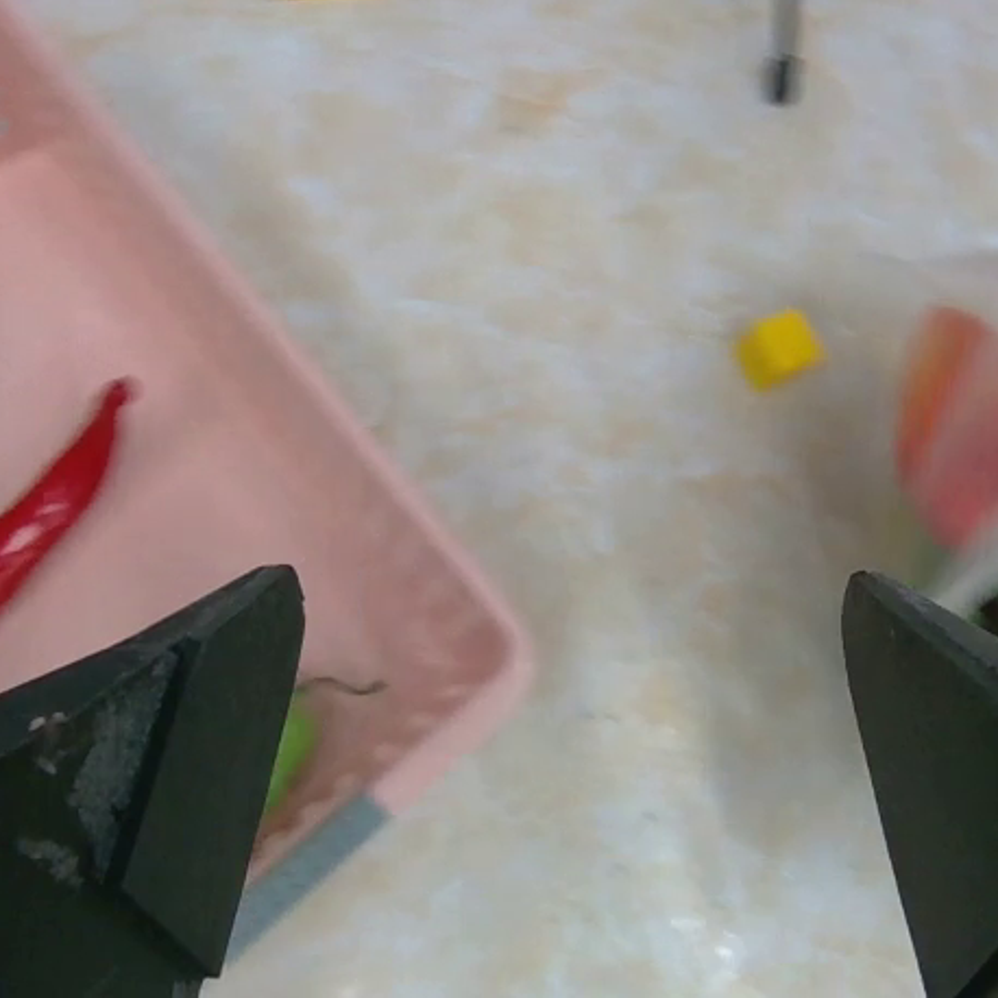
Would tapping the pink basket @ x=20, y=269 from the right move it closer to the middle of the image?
No

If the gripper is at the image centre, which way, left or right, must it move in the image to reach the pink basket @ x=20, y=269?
Left

